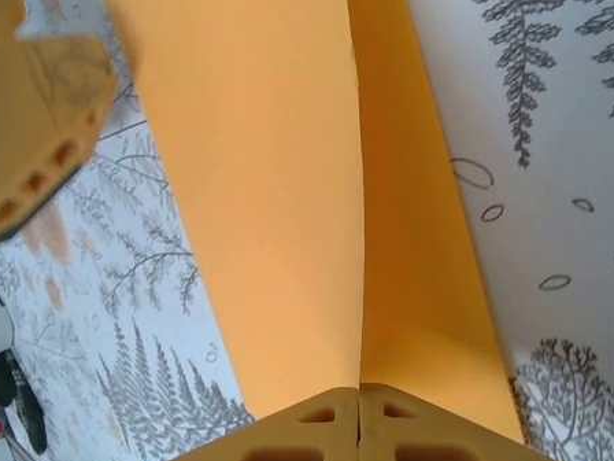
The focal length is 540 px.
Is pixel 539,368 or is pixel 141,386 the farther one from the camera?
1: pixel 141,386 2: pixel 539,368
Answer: 1
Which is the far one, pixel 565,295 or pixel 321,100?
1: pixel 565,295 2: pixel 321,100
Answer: 2
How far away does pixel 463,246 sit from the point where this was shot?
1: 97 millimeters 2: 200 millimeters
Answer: 1
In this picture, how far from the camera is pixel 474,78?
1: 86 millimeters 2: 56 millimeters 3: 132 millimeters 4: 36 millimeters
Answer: 1
